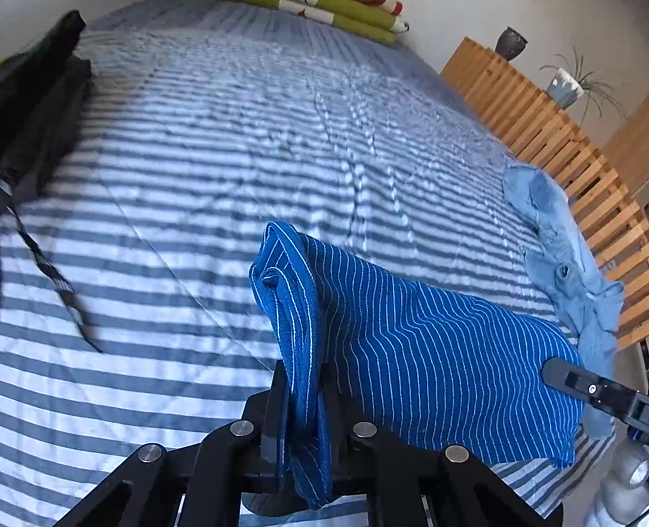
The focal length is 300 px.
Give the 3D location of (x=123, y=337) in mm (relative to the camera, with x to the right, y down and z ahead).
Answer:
(-138, 49, 169)

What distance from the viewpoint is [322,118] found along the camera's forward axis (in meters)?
0.42

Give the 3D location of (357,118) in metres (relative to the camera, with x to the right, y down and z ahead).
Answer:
(0.059, -0.248, 0.471)

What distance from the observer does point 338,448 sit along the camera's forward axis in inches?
2.64

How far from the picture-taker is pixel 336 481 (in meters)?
0.06

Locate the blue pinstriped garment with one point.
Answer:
(423, 362)

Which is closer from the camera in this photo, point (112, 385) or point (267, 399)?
point (267, 399)

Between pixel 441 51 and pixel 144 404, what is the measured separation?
1.94 m

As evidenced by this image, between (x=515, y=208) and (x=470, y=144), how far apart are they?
8.60 inches

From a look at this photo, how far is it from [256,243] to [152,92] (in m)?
0.30

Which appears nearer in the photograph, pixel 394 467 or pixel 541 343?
pixel 394 467

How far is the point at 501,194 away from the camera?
0.58m

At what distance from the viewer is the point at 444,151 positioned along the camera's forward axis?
55.4 cm

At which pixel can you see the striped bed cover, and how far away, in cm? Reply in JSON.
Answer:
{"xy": [203, 152], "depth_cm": 28.9}

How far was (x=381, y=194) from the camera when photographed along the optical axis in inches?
14.34

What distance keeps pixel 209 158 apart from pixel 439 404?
0.30 m

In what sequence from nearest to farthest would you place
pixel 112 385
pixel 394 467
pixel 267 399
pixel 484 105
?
1. pixel 394 467
2. pixel 267 399
3. pixel 112 385
4. pixel 484 105

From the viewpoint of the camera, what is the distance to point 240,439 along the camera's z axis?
0.07 m

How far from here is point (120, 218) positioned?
212 millimetres
